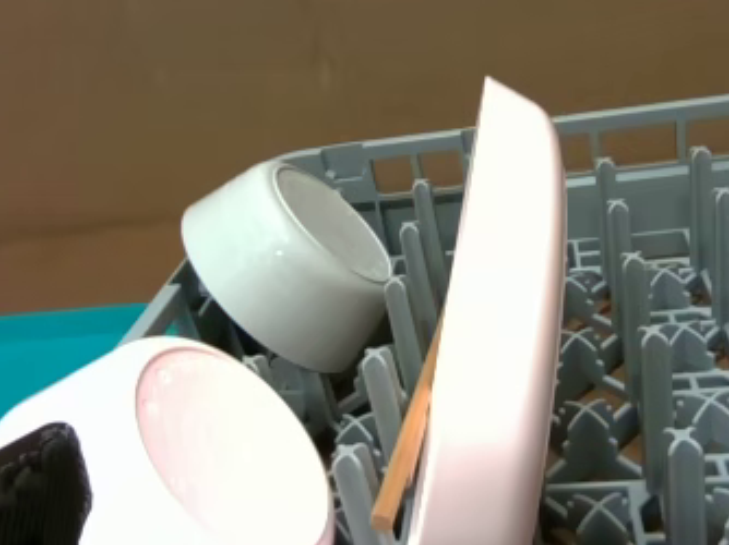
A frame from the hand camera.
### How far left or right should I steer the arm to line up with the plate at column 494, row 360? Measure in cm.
right: 1.3 cm

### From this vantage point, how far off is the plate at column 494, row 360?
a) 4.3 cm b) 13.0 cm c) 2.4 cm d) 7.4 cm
b

